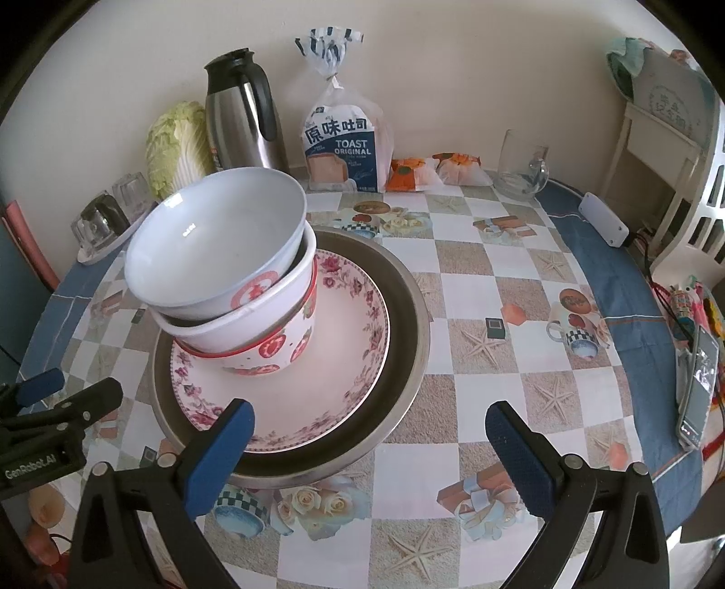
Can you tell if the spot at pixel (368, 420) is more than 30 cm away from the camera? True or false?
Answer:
false
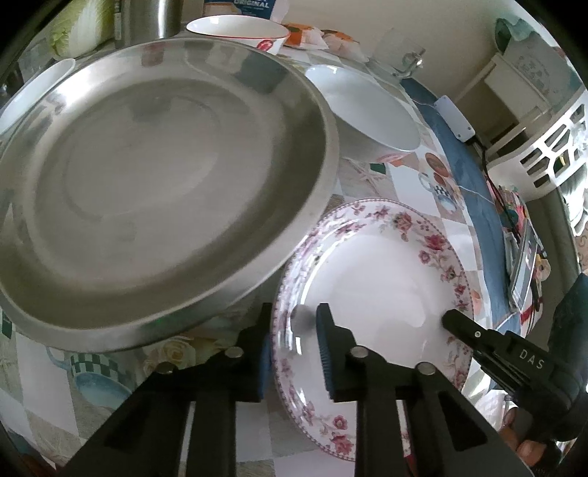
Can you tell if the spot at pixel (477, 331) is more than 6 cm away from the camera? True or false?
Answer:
true
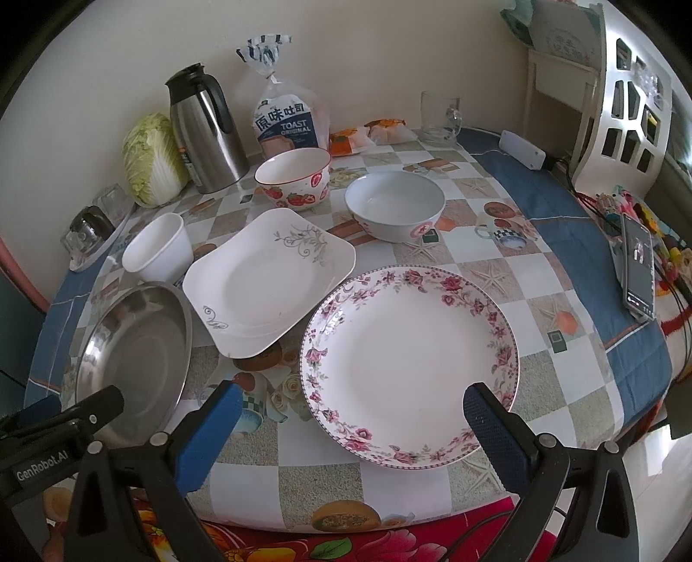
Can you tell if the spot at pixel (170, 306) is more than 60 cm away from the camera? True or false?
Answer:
false
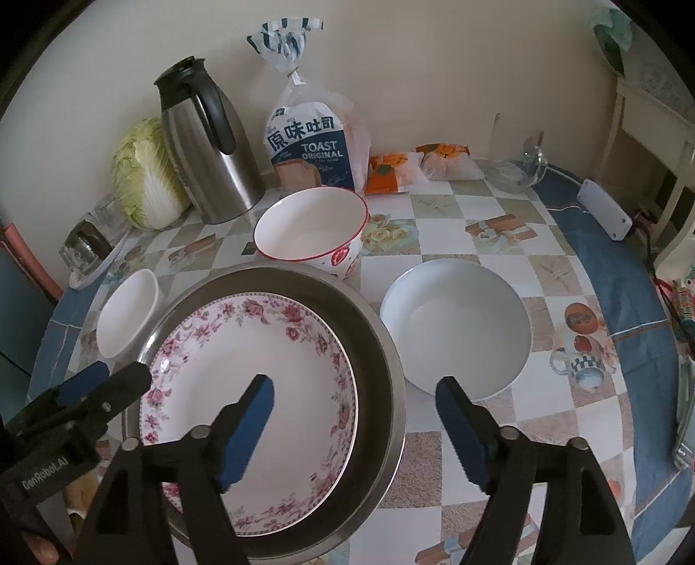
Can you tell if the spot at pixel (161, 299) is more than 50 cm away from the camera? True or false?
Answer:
false
